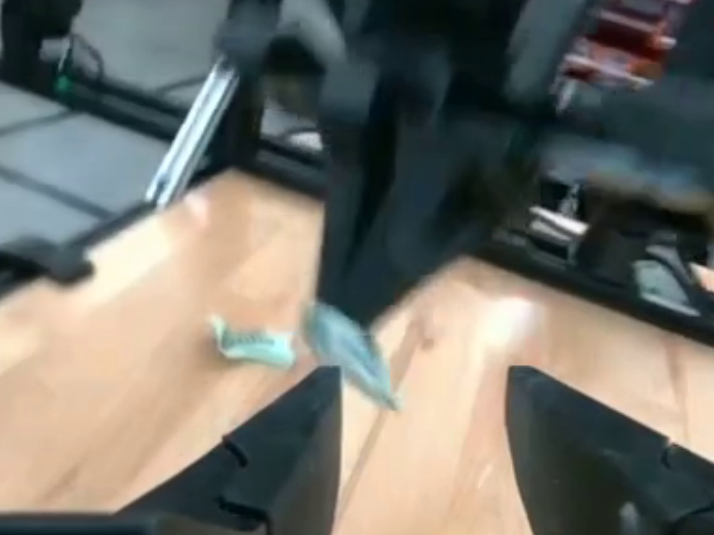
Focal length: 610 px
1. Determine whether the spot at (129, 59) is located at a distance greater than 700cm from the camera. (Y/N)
N
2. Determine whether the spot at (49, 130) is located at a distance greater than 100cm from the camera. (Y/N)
Y
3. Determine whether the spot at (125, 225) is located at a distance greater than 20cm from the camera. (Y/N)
Y
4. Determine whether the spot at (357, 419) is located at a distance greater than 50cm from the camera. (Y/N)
N
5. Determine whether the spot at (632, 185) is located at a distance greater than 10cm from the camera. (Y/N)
Y
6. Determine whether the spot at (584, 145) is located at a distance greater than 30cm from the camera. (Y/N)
N
